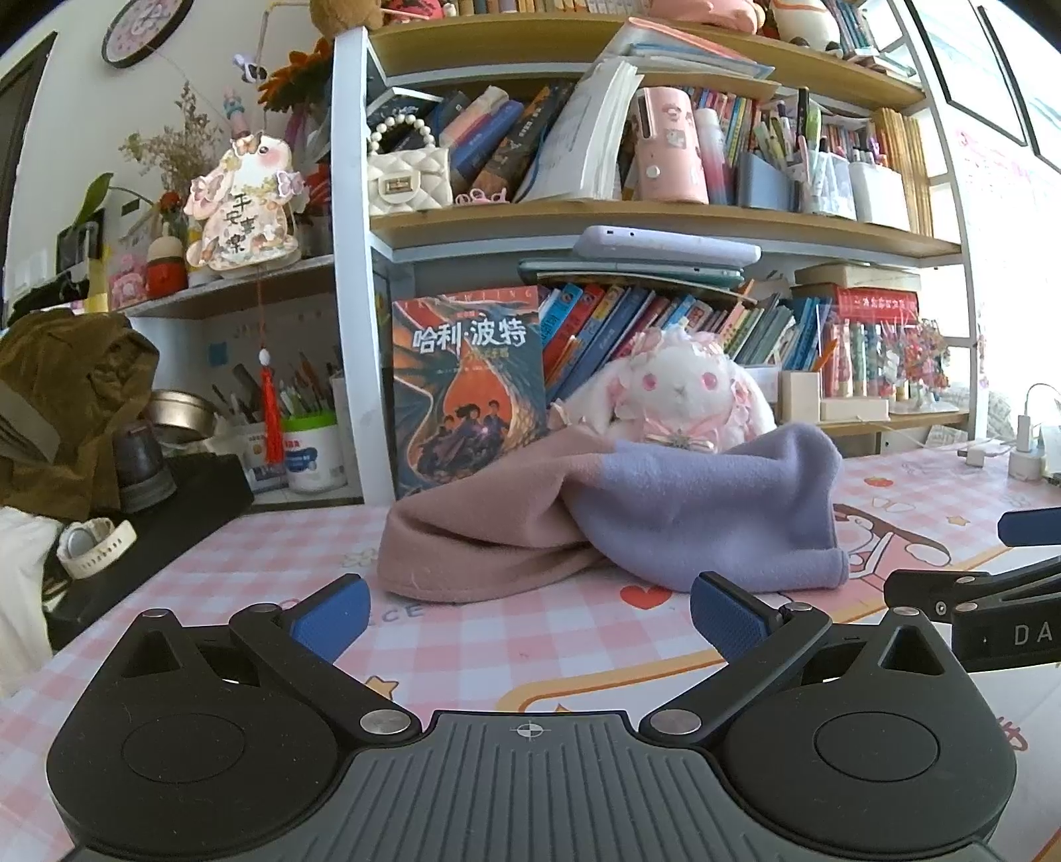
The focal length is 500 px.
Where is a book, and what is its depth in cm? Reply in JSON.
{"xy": [468, 392], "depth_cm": 51.1}
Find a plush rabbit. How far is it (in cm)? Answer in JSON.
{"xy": [677, 398], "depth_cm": 48.4}
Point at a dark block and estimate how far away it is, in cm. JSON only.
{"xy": [173, 511], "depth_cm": 41.4}
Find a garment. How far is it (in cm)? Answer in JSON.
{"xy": [597, 524], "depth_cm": 32.3}
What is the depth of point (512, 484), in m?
0.319
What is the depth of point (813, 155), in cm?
48.4
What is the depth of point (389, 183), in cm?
49.5
